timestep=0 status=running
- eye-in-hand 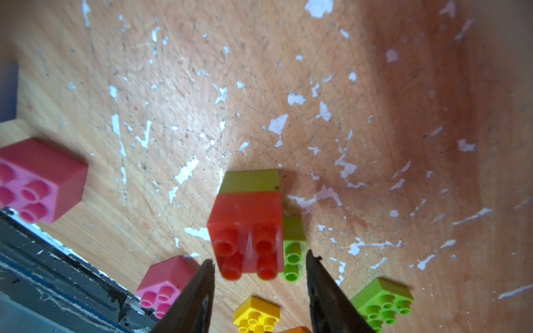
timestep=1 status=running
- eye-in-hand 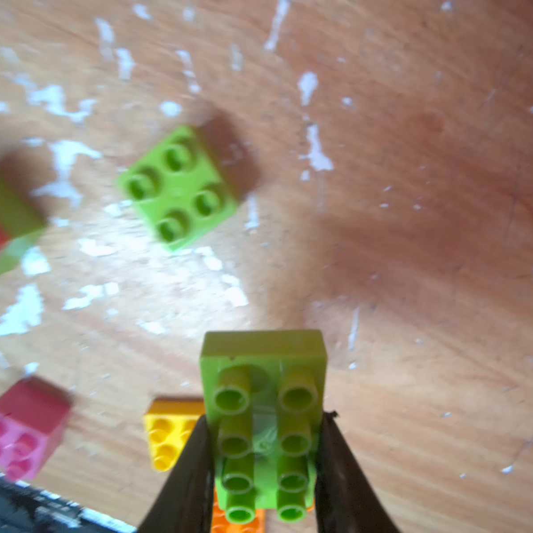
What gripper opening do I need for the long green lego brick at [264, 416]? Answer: Roughly 3.2 cm.
